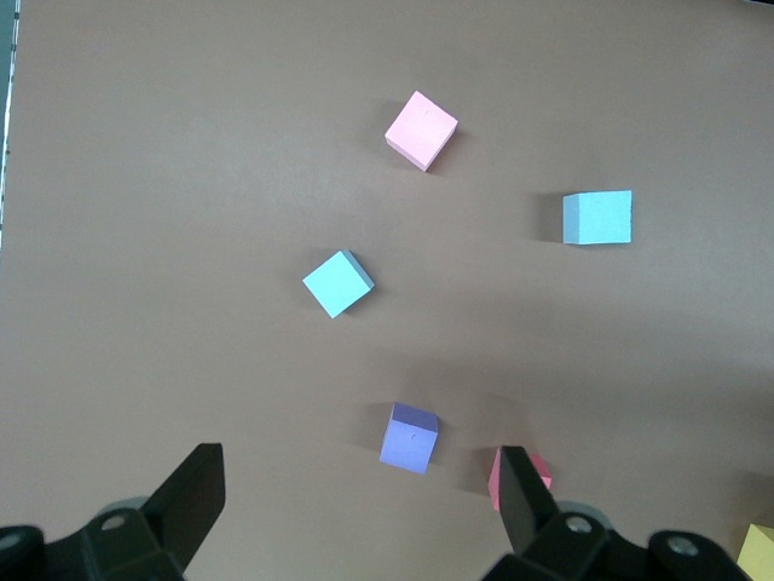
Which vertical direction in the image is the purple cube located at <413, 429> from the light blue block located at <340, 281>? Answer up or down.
Down
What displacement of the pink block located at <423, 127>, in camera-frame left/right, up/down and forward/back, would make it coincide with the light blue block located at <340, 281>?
Left by 9.9cm; down by 17.7cm; forward by 2.8cm
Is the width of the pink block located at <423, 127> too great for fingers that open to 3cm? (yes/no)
Yes
